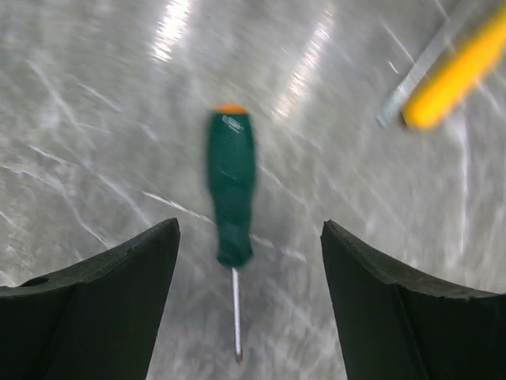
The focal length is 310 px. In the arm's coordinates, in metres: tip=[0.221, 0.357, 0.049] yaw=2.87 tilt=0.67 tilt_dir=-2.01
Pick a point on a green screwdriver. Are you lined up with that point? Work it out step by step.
Green screwdriver: at (231, 190)
Spot straight below the gripper: (244, 212)
Offset right in the picture ≈ -0.007 m
Offset up in the picture ≈ 0.013 m
Picture right, in the arm's axes = (cos(yaw), sin(yaw)) = (cos(2.87), sin(2.87)) = (-0.963, 0.268)
Picture up, in the arm's axes = (-sin(yaw), cos(yaw)) = (-0.268, -0.963)
Move = offset right × picture right + offset up × picture up = -0.007 × (-0.963, 0.268) + 0.013 × (-0.268, -0.963) = (0.003, -0.014) m
Goal = tip + move = (0.221, 0.357) + (0.003, -0.014) = (0.224, 0.343) m
Length of the move = √(0.003² + (-0.014)²) = 0.014 m
Lined up (within 0.02 m)? 0.014 < 0.02, so yes
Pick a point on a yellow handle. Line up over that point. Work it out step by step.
Yellow handle: at (455, 66)
Spot straight below the gripper: (244, 212)
Offset right in the picture ≈ 0.114 m
Offset up in the picture ≈ 0.078 m
Picture right, in the arm's axes = (cos(yaw), sin(yaw)) = (cos(2.87), sin(2.87)) = (-0.963, 0.268)
Picture up, in the arm's axes = (-sin(yaw), cos(yaw)) = (-0.268, -0.963)
Move = offset right × picture right + offset up × picture up = 0.114 × (-0.963, 0.268) + 0.078 × (-0.268, -0.963) = (-0.131, -0.045) m
Goal = tip + move = (0.221, 0.357) + (-0.131, -0.045) = (0.090, 0.312) m
Length of the move = √((-0.131)² + (-0.045)²) = 0.139 m
Lined up already (within 0.02 m)? 0.139 ≥ 0.02, so no
